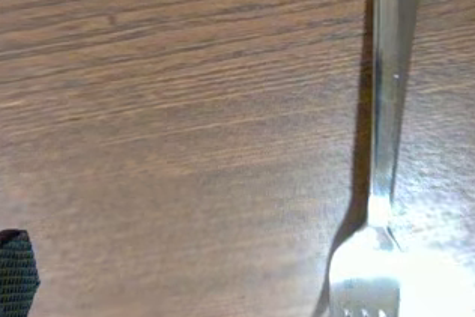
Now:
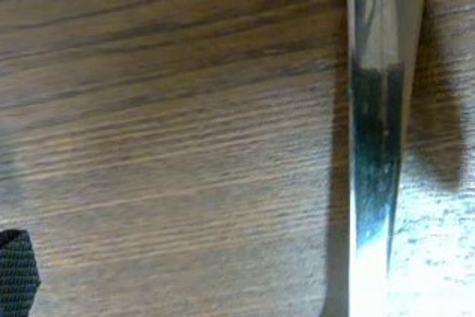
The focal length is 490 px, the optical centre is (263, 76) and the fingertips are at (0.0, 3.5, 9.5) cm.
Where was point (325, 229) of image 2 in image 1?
[352, 148]
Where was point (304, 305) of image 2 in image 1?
[335, 205]
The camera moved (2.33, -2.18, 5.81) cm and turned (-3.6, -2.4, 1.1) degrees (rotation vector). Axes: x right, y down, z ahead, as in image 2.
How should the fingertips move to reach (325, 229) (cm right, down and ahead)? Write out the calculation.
In image 1: (352, 148)
Lens distortion: small
Corrected for the turn = (352, 148) rotated by (3.6, 2.4, -1.1) degrees = (374, 115)
Shift in y = 115 − 229 = -114 px
Pixels from centre = 115 − 76 = 39 px
Depth = (focal length × move down − pixels from centre × move ahead) / shift = (490 × (-2.18) − 39 × 5.81) / (-114) = (-1068.2 − 226.59) / (-114) = -1294.79 / (-114) = 11.4 cm
Right of the camera = (x − centre x) × depth / focal length = (325 − 263) × 11.4 / 490 = 1.4 cm
Down from the camera = (y − centre y) × depth / focal length = (229 − 76) × 11.4 / 490 = 3.6 cm
Offset = (right, down, depth) − fingertips = (1.4, 3.6, 11.4) − (0.0, 3.5, 9.5) = (1.4, 0.1, 1.9) cm
Would the fingertips close on that exact spot? no
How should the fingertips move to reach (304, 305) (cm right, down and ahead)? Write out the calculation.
In image 1: (335, 205)
Lens distortion: small
Corrected for the turn = (335, 205) rotated by (3.6, 2.4, -1.1) degrees = (357, 172)
Shift in y = 172 − 305 = -133 px
Pixels from centre = 172 − 76 = 96 px
Depth = (focal length × move down − pixels from centre × move ahead) / shift = (490 × (-2.18) − 96 × 5.81) / (-133) = (-1068.2 − 557.76) / (-133) = -1625.96 / (-133) = 12.2 cm
Right of the camera = (x − centre x) × depth / focal length = (304 − 263) × 12.2 / 490 = 1.0 cm
Down from the camera = (y − centre y) × depth / focal length = (305 − 76) × 12.2 / 490 = 5.7 cm
Offset = (right, down, depth) − fingertips = (1.0, 5.7, 12.2) − (0.0, 3.5, 9.5) = (1.0, 2.2, 2.7) cm
Would the fingertips close on that exact spot? no
